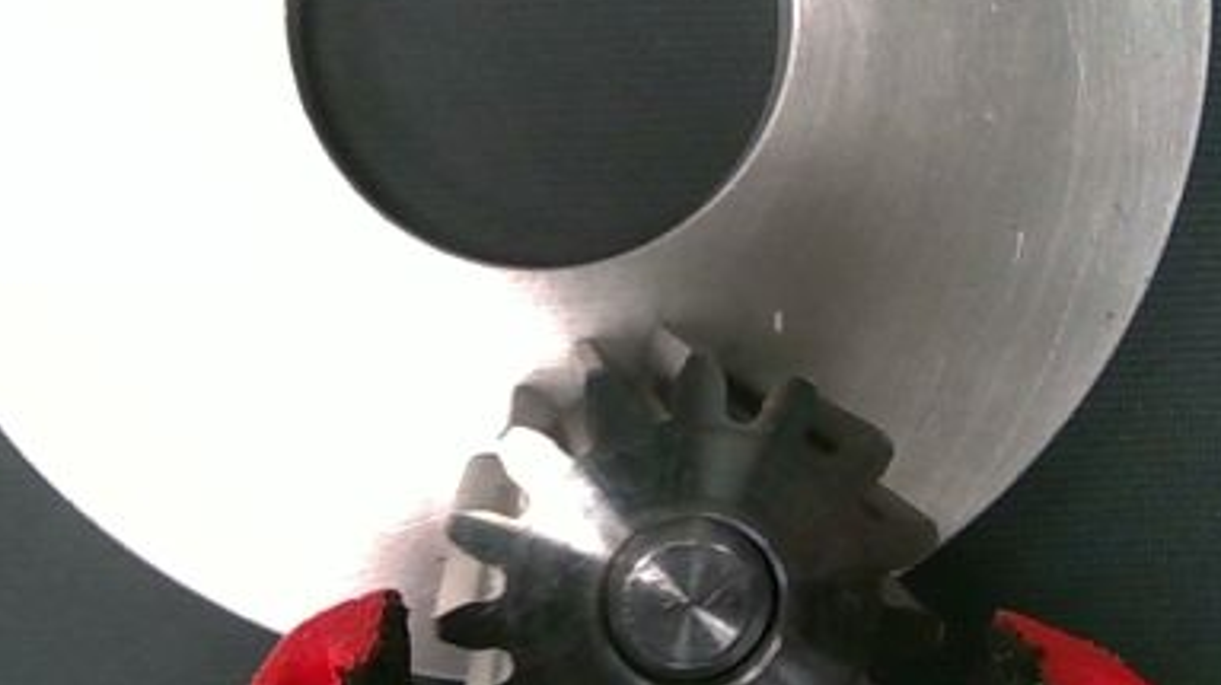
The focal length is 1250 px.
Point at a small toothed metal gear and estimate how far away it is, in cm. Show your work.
Location: (680, 555)
Endpoints: (452, 524), (866, 662)
Apparent span = √((866 − 452)² + (662 − 524)²) = 436 px
Real span ≈ 3.3 cm
Depth = focal length × real span / apparent span = 1250 × 3.3 / 436 = 9.5 cm
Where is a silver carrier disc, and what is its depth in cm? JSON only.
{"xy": [256, 380], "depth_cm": 12.3}
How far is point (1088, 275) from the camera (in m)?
0.12
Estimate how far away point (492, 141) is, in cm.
12.5
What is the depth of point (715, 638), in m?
0.09
